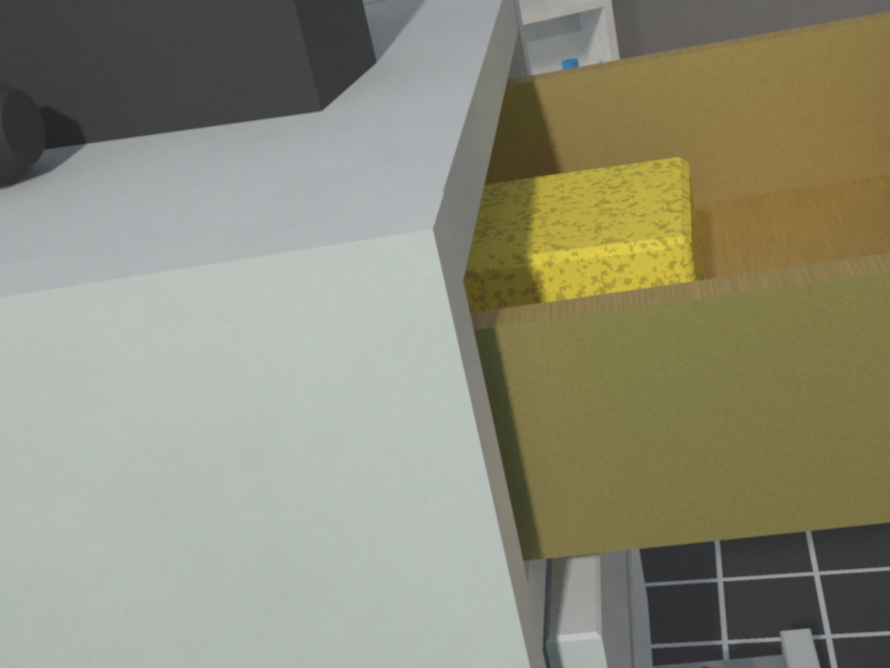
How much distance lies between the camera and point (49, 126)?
0.298 metres

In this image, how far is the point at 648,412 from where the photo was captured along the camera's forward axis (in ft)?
0.758

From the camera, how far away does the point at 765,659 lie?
1.613ft

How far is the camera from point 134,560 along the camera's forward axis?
22.4 centimetres

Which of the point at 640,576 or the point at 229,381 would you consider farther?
the point at 640,576

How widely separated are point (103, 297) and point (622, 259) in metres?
0.126

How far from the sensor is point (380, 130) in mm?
252

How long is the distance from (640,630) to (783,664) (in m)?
0.110

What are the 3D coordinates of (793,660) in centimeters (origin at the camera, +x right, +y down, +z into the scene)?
(13.7, 12.8, 47.2)

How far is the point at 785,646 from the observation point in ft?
1.575

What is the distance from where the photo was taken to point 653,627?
2.070 feet

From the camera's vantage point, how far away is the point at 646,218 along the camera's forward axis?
28.9cm

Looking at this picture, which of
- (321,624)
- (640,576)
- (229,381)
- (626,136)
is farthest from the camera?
(640,576)

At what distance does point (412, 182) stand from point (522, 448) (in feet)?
0.192

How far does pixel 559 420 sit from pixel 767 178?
196 mm

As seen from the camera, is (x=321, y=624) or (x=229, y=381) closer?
(x=229, y=381)

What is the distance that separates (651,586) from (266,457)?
1.599 feet

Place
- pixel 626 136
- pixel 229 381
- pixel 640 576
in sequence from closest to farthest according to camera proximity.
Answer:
pixel 229 381
pixel 626 136
pixel 640 576

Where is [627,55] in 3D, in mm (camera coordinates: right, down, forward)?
(627, -954, 4117)

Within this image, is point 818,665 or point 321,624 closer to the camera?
point 321,624

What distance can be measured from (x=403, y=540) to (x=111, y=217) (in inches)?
3.33

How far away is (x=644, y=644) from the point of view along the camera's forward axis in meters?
0.418

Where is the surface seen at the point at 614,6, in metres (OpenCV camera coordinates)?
(0.574, -1.106, 4.063)
